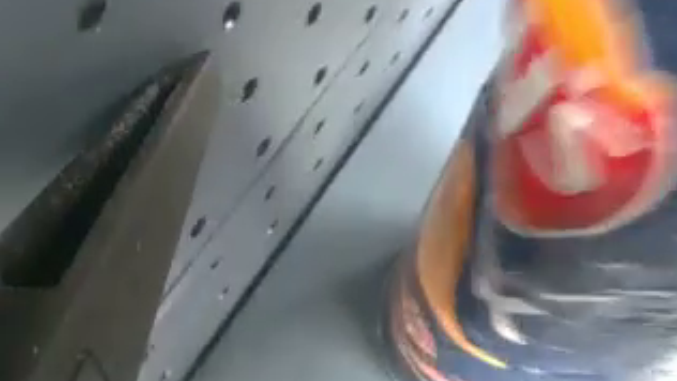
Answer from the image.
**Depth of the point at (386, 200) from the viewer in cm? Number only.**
23.8

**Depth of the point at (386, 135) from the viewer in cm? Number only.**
25.0

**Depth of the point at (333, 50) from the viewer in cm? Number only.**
17.2

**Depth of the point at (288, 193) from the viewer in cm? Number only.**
20.5

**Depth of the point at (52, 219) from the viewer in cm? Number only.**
9.3

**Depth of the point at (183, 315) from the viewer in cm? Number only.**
18.3

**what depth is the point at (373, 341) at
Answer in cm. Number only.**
21.5

